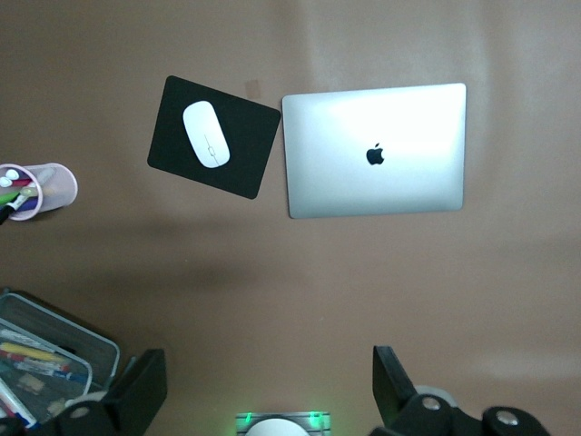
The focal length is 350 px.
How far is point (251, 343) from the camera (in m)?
0.696
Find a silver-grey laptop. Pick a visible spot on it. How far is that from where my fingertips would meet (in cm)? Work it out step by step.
Where the fingertips would meet: pixel (271, 354), depth ≈ 16.4 cm
Silver-grey laptop: pixel (376, 152), depth ≈ 60.0 cm
Ahead = object depth - fingertip depth = 60.0 - 16.4 = 43.6 cm
Right of the fingertips ≈ 15.2 cm
Down from the fingertips ≈ -18.1 cm
Distance = √(ahead² + right² + down²) = √(43.6² + 15.2² + (-18.1)²) = 49.6 cm
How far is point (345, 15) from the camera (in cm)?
56.3
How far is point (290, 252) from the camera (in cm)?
65.2
